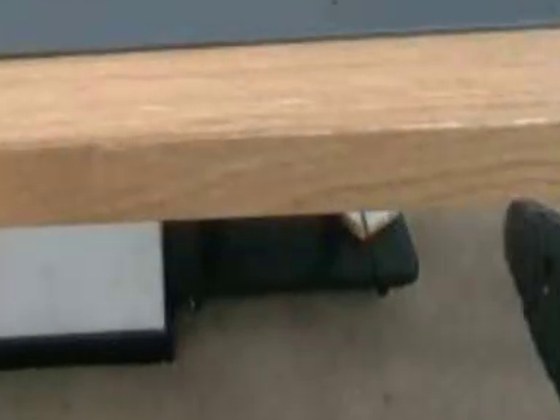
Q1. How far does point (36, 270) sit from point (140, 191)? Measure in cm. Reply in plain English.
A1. A straight line from point (140, 191) to point (36, 270) would be 95.1 centimetres long.

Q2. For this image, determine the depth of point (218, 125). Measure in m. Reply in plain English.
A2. Point (218, 125) appears at a camera distance of 0.207 metres.

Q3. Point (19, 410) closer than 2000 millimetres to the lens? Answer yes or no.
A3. Yes

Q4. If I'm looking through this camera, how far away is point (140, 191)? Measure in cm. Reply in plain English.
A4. From the lens, point (140, 191) is about 21.1 centimetres away.

